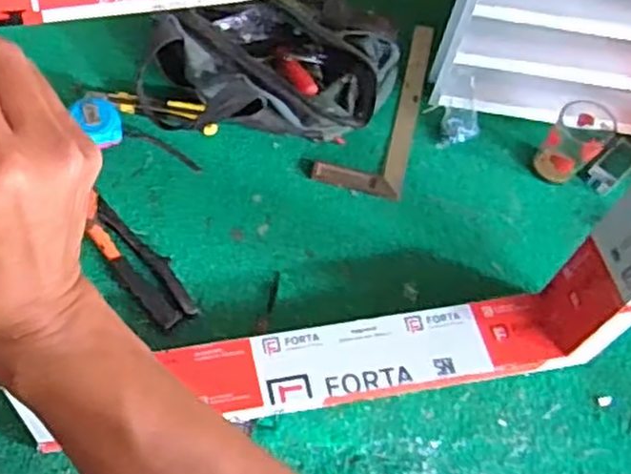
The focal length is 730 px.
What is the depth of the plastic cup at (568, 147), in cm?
88.9
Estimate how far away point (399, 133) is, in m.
0.957
